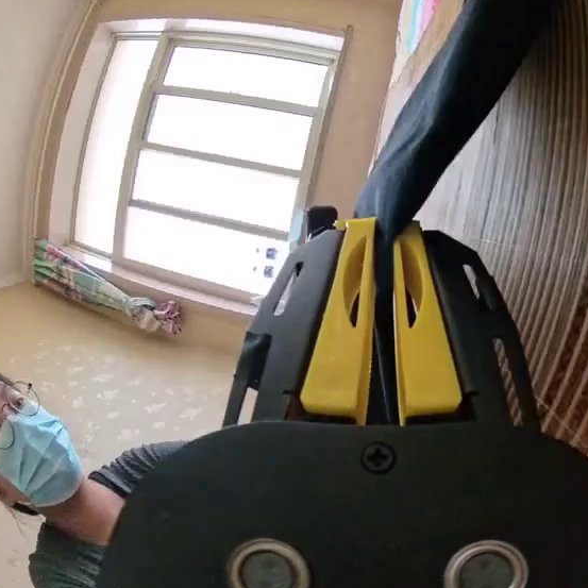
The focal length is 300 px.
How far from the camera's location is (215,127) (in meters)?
1.554

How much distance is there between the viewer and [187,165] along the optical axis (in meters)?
1.638

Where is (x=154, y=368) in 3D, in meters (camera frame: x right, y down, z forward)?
(-0.716, 0.392, 1.480)

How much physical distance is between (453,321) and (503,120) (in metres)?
0.205

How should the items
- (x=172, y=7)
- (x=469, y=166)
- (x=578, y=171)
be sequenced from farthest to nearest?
1. (x=172, y=7)
2. (x=469, y=166)
3. (x=578, y=171)

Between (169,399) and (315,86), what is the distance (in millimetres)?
1746

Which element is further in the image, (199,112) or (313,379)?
(199,112)

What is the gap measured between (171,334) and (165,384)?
1.070ft

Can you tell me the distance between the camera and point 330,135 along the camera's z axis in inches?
50.36

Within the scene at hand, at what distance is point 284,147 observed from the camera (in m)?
1.516

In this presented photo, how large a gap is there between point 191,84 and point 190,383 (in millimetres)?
1661

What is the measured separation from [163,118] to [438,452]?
6.812ft

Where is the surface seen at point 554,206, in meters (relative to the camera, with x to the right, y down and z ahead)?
(0.139, -0.042, 0.114)

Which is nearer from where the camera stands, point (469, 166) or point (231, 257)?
point (469, 166)

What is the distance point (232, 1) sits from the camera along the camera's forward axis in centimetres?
114.4

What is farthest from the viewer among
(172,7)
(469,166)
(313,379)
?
(172,7)

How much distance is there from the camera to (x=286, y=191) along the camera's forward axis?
1575 millimetres

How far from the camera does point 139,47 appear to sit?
1.510 metres

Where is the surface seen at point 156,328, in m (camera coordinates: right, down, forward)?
(-0.760, 0.207, 1.620)

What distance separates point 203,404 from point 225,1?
205.3 centimetres

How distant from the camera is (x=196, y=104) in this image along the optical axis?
1.542 metres

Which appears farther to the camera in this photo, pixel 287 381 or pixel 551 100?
pixel 551 100

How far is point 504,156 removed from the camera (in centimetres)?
16.5
